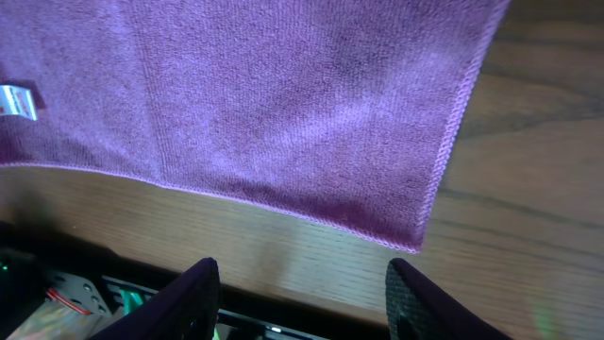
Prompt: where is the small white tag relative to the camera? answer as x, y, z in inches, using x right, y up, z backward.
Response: -7.7, 2.0, -8.2

